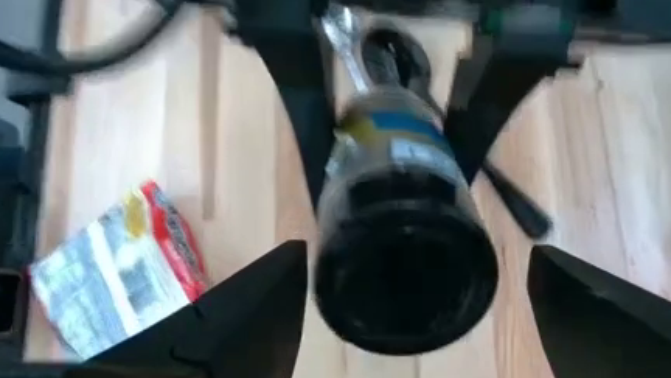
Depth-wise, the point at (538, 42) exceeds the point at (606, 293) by 6.4 cm.
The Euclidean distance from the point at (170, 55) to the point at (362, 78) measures 15.5 cm.
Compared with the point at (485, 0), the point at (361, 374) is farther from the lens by 15.4 cm.
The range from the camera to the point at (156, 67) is 39.1 cm.
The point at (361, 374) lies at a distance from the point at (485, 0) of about 22.9 cm.
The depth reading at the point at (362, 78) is 33.7 cm.
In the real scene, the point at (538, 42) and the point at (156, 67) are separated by 32.1 cm, point to point.
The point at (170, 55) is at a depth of 39.0 cm.
